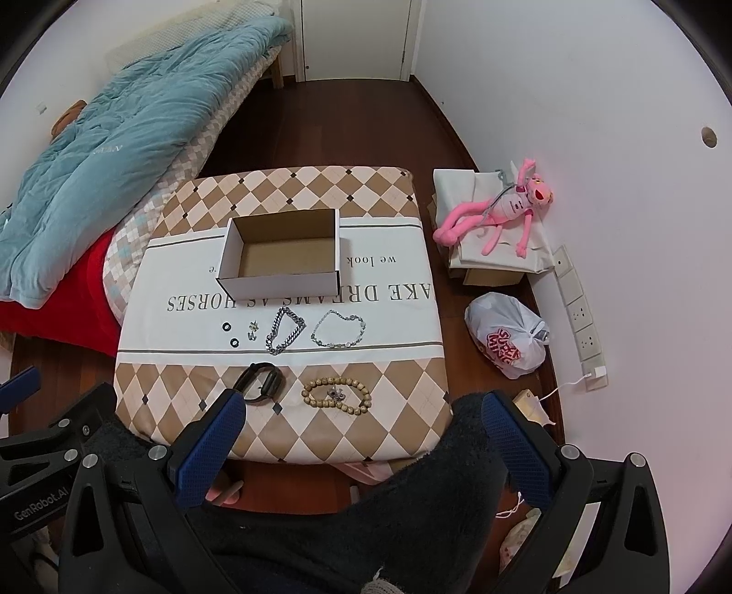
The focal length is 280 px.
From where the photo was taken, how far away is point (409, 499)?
29.2cm

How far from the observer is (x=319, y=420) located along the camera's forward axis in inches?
14.25

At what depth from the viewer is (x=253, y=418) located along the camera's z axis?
0.354 meters

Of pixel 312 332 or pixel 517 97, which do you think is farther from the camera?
pixel 517 97

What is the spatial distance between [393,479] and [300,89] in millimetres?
2388

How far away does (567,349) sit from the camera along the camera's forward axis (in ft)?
2.332

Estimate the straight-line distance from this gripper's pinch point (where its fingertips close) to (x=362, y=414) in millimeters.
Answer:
262

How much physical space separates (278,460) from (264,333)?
0.620 feet

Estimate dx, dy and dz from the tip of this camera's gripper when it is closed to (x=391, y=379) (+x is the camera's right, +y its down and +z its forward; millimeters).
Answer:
(39, 62, 262)

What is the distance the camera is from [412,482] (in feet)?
1.022

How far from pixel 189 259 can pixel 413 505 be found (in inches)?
21.43

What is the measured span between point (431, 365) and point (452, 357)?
52.9 cm

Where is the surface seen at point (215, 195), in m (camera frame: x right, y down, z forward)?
(-0.328, -0.255, 0.524)

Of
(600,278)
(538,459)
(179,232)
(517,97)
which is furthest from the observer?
(517,97)

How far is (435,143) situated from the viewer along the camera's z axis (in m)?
1.370

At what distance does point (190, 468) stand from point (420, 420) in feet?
1.149

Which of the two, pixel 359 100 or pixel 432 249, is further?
pixel 359 100

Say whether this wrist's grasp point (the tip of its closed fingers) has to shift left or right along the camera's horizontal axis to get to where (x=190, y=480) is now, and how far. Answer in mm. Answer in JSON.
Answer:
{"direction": "left", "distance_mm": 52}

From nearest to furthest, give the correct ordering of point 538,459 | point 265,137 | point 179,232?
point 538,459 → point 179,232 → point 265,137

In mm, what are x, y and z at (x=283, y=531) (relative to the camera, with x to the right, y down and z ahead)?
(-105, 291, 276)

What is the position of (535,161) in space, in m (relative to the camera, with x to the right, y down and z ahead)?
(0.588, -0.509, 0.734)

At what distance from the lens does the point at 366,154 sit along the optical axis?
1278 millimetres

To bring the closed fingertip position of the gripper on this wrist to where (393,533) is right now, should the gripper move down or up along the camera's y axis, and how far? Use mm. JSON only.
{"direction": "down", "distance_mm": 226}

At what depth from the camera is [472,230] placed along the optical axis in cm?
82.9

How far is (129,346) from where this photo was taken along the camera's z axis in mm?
378

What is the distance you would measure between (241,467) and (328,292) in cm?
63.6

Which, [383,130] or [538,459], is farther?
[383,130]
